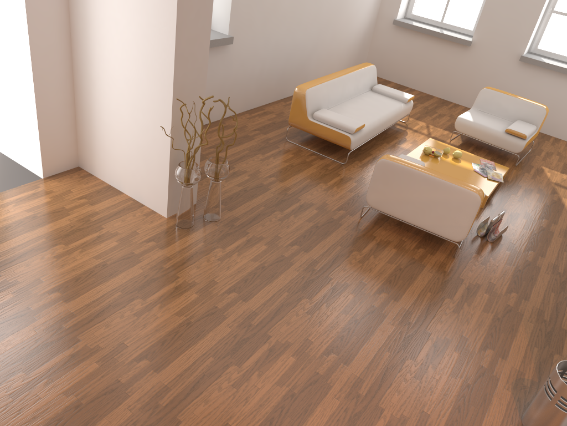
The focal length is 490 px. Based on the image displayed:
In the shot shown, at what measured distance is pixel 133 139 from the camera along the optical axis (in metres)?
3.90

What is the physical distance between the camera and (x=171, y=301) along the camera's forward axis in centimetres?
324

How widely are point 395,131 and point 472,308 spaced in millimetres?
3442

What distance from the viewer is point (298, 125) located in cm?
557

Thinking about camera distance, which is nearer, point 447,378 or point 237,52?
point 447,378

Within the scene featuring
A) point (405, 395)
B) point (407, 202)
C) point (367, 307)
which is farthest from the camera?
point (407, 202)

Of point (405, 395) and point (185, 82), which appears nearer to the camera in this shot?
point (405, 395)

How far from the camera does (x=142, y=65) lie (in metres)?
3.54

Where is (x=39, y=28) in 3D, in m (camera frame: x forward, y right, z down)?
(3.64, -1.81, -1.37)

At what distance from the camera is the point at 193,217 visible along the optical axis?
13.0 feet

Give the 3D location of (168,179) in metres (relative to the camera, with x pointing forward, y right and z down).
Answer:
(3.83, -0.90, -0.26)

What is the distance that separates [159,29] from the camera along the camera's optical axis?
3.32 metres

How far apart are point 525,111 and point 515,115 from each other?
120 millimetres

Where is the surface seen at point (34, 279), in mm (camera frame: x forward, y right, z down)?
(3198, -1621, 431)

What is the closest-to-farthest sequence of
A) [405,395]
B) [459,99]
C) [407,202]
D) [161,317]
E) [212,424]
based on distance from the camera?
[212,424] < [405,395] < [161,317] < [407,202] < [459,99]

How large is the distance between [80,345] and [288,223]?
6.56 ft

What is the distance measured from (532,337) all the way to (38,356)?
3.25 m

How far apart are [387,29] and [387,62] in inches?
22.0

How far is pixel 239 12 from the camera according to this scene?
5.42 meters

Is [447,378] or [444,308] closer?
[447,378]

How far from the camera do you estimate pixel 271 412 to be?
266 cm

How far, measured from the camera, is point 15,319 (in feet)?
9.50

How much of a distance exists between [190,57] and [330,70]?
474 centimetres
